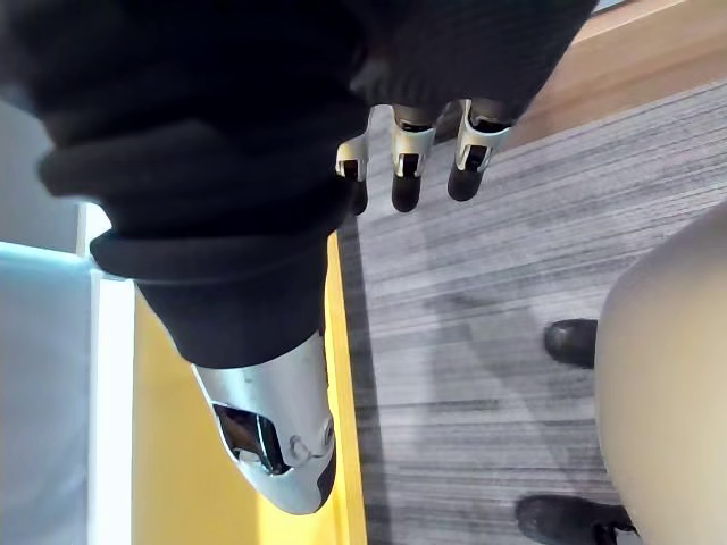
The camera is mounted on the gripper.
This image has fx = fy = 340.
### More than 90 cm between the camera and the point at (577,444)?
no

